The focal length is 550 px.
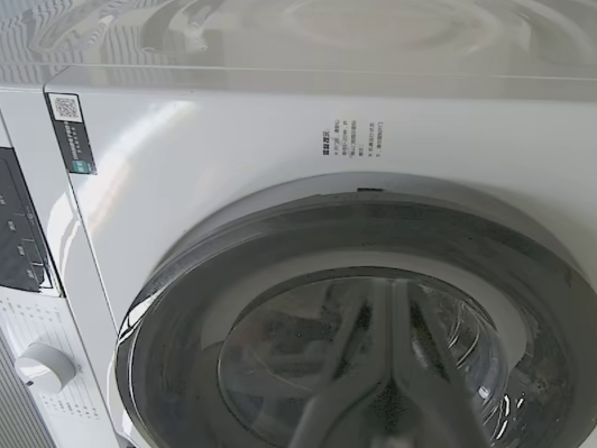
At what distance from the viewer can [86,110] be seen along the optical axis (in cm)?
42.1

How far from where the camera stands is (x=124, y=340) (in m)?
0.482

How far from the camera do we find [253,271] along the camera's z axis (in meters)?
0.449

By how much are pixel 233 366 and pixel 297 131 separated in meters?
0.266

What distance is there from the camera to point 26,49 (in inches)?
18.90

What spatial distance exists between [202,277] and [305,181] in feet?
0.364

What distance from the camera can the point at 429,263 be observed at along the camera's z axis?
1.393 feet

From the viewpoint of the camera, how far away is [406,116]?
0.402 m

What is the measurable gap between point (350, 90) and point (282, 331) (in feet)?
0.856

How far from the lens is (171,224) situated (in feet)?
1.571

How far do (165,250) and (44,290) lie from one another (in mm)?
120

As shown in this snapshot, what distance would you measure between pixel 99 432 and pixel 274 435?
191mm

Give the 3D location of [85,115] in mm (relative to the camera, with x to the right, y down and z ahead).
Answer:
(-154, -80, 423)

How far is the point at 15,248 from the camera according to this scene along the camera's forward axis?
1.637 ft

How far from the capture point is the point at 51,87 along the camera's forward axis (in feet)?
1.366

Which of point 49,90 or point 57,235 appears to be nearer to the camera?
point 49,90

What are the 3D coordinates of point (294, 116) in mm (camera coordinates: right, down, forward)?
(-2, -79, 408)

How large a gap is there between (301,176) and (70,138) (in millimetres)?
175

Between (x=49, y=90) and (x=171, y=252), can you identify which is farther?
(x=171, y=252)

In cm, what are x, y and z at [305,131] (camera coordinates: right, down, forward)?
(0.7, -6.9, 41.6)

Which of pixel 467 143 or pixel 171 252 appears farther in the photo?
pixel 171 252
